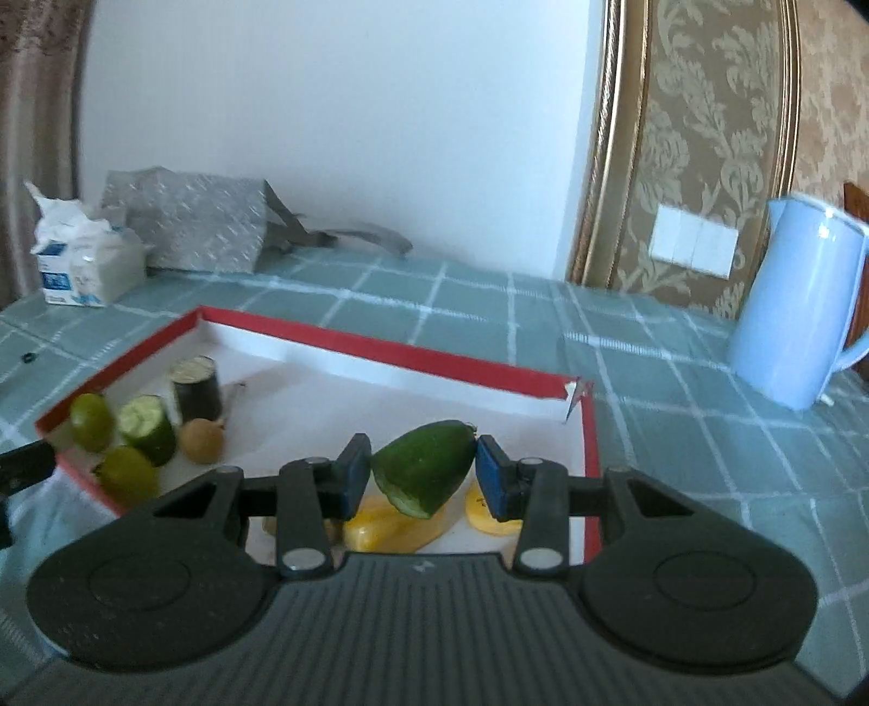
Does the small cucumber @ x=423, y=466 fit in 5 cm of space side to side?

yes

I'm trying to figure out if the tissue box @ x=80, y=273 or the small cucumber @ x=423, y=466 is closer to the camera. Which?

the small cucumber

